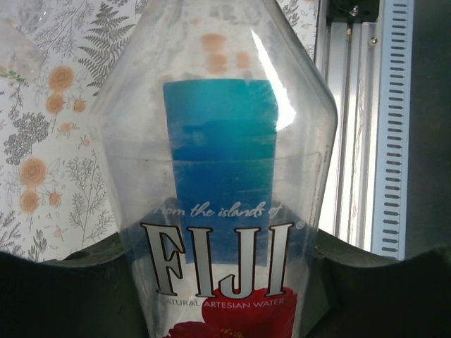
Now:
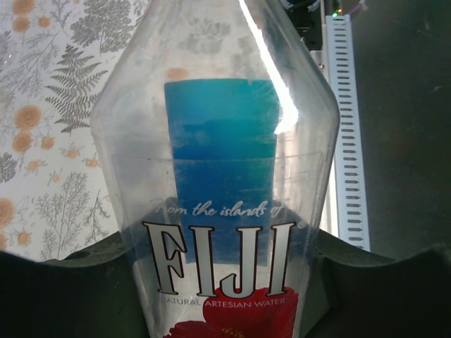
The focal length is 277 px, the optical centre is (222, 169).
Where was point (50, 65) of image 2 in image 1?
[84, 25]
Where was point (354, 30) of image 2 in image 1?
[416, 0]
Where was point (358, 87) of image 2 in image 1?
[413, 67]
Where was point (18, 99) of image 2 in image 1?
[52, 59]
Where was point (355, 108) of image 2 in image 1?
[407, 90]
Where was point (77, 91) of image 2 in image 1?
[110, 53]
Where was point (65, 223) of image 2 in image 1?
[93, 188]
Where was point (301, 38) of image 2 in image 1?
[355, 7]
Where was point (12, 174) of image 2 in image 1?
[45, 135]
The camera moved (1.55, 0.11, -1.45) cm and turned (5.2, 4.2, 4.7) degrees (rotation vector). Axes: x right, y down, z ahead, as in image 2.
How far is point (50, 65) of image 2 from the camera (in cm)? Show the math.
In image 1: (84, 25)
Lens distortion: small
With the camera's turn undone = (84, 25) rotated by (-5.2, -4.2, -4.7) degrees = (53, 63)
Shift in x = 53 − 50 = 3 px, too small to triangulate
Depth ≈ 44.3 cm
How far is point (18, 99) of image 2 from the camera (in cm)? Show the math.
In image 1: (52, 59)
Lens distortion: small
With the camera's turn undone = (52, 59) rotated by (-5.2, -4.2, -4.7) degrees = (21, 98)
Shift in x = 21 − 18 = 3 px, too small to triangulate
Depth ≈ 42.9 cm
